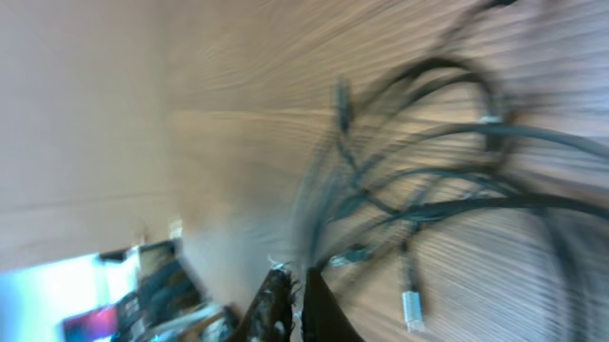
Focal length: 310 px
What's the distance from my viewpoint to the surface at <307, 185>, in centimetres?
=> The camera is 34 cm from the surface at <307, 185>.
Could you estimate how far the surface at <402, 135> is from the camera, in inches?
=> 9 in or so.
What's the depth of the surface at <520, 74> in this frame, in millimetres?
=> 165 mm or so.
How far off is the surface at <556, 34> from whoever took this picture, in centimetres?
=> About 15 cm.
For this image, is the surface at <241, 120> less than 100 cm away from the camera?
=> Yes
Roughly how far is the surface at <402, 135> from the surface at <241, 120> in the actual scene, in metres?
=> My estimate is 0.30 m.
